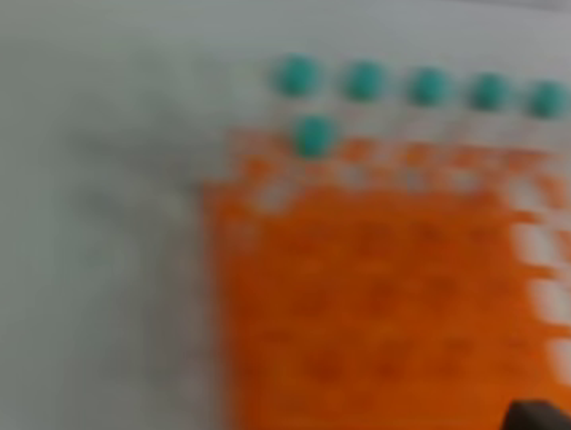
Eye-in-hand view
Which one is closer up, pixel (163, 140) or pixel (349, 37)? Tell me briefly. Pixel (163, 140) sits closer.
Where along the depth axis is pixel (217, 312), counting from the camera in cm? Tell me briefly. Roughly 50.5cm from the viewpoint.
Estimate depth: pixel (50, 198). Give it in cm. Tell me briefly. Depth: 50.5cm.
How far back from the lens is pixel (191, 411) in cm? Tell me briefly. Roughly 46.8cm.
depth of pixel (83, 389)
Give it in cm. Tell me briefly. I'd say 45.3cm.
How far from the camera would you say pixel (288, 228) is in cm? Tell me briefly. 50.3cm.
